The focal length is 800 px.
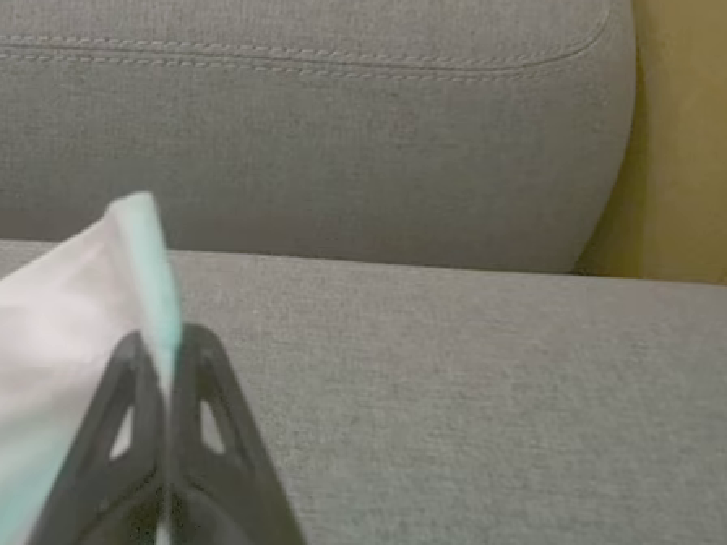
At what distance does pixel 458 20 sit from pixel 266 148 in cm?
10.3

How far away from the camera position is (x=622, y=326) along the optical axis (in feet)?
0.875

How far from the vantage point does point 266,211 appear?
0.397 metres

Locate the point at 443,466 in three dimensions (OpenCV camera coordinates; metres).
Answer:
(0.020, 0.050, 0.217)

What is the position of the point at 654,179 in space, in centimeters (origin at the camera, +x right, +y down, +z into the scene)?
(14.0, -4.6, 44.8)

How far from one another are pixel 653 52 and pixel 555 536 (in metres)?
0.311

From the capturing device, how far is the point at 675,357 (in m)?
0.261

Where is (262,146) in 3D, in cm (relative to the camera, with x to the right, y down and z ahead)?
(-4.8, -6.0, 38.4)

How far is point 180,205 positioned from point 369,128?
9.6cm

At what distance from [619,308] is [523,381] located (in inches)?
1.96

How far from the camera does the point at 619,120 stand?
0.427 m

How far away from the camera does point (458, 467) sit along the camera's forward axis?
21.8cm

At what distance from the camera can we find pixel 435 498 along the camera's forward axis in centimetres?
21.0

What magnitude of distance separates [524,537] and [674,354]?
0.084 metres

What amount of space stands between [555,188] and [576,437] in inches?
8.55

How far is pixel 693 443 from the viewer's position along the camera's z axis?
238 millimetres

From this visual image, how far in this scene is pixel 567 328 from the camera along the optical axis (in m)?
0.262

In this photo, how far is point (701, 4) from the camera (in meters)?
0.429
